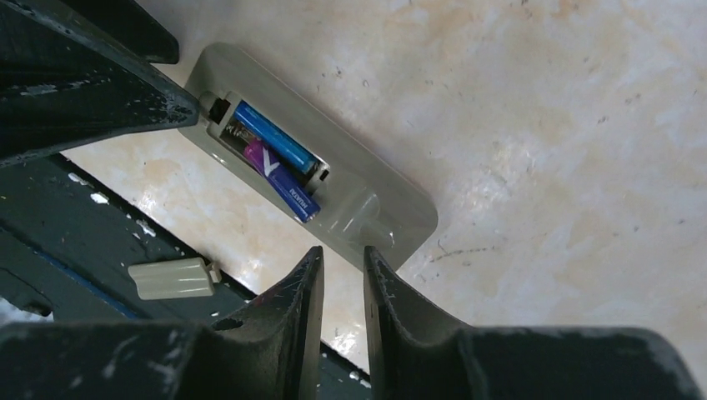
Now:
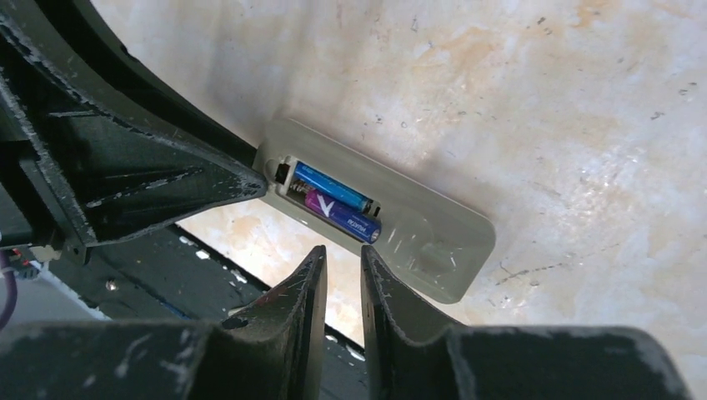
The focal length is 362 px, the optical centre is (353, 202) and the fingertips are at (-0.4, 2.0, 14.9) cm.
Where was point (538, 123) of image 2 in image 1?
[500, 107]
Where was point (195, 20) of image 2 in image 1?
out of view
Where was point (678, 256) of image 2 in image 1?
[590, 249]
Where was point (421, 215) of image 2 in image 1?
[370, 188]
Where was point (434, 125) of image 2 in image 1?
[398, 90]
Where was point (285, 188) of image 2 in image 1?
[220, 129]
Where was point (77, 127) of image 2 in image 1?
out of view
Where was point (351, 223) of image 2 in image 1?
[293, 194]
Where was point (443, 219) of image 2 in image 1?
[392, 196]
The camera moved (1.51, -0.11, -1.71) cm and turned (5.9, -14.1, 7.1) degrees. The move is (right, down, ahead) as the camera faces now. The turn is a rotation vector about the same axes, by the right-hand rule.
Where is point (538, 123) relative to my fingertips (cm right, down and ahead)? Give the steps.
In image 1: (500, 107)
Lens distortion: small
Without the rotation = (500, 107) rotated by (-5.9, 14.1, -7.1) degrees = (599, 110)
Parallax in x = 599 - 538 = 61 px
Pixels from centre = 599 - 353 = 246 px
Depth = (focal length * move right - pixels from centre * move ahead) / parallax = (362 * 1.51 - 246 * (-1.71)) / 61 = (546.62 - (-420.66)) / 61 = 967.28 / 61 = 15.9 cm
Right of the camera = (x - centre x) * depth / focal length = (538 - 353) * 15.9 / 362 = 8.1 cm
Down from the camera = (y - centre y) * depth / focal length = (123 - 202) * 15.9 / 362 = -3.5 cm
Offset = (right, down, depth) - fingertips = (8.1, -3.5, 15.9) - (-0.4, 2.0, 14.9) = (8.5, -5.5, 1.0) cm
Would the fingertips close on that exact spot? no
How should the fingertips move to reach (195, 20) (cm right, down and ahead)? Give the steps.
In image 1: out of view, so can't triangulate
Depth by eye ~ 21.1 cm
Right of the camera ~ -9.3 cm
Down from the camera ~ -10.8 cm
Offset = (right, down, depth) - fingertips = (-9.3, -10.8, 21.1) - (-0.4, 2.0, 14.9) = (-8.9, -12.8, 6.2) cm
Would the fingertips close on that exact spot? no
